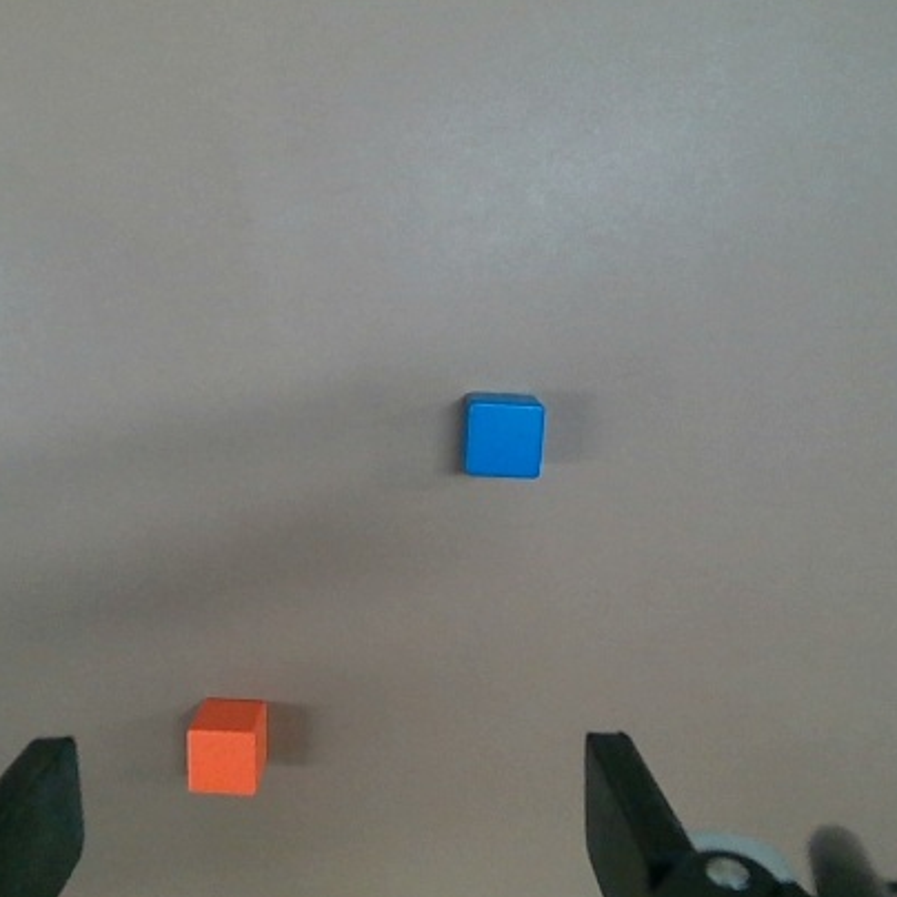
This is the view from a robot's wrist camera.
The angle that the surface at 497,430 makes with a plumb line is 84°.
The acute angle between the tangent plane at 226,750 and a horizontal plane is 5°.
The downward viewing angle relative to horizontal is 78°.
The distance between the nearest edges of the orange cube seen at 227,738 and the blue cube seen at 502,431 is 24 centimetres.
